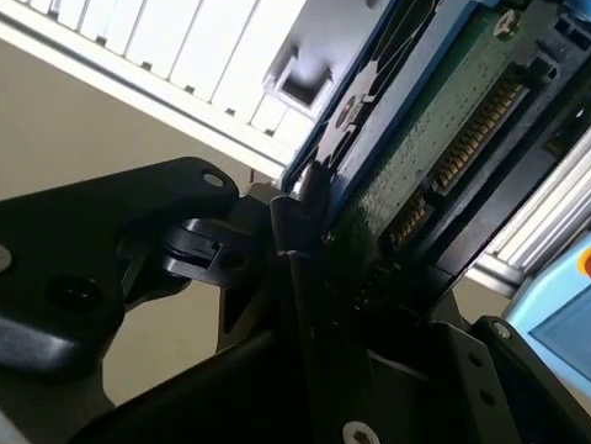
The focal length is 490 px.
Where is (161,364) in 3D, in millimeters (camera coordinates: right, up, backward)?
(-450, -482, -1673)

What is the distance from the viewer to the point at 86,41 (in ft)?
1.408

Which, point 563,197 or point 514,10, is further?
point 563,197

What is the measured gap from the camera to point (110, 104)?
1292 millimetres

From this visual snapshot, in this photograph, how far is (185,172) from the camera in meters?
0.112

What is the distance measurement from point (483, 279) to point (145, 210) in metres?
0.508

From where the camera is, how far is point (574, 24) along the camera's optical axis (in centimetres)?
8.5

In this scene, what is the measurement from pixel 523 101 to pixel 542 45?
0.035ft

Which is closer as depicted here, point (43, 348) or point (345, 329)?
point (43, 348)

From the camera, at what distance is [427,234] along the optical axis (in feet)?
0.337

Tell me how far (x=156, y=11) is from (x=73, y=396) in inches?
16.08

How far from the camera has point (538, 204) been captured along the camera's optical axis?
48.7 cm

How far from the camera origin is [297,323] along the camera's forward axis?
0.084m

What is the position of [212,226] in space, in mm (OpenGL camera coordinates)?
(-18, -1, -107)

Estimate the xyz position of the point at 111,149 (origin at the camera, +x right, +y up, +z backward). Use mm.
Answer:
(-498, 195, -1359)

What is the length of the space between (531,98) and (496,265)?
479 mm

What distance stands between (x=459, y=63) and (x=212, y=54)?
1.169 ft

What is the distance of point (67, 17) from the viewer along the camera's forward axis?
0.419m

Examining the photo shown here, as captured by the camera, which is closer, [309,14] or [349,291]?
[349,291]

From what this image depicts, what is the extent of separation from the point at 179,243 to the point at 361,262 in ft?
0.133

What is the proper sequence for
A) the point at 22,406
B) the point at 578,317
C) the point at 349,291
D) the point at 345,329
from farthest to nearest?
the point at 578,317 → the point at 349,291 → the point at 345,329 → the point at 22,406

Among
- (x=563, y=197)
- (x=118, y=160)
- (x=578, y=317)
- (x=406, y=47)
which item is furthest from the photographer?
(x=118, y=160)

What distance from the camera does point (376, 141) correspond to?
0.125 metres
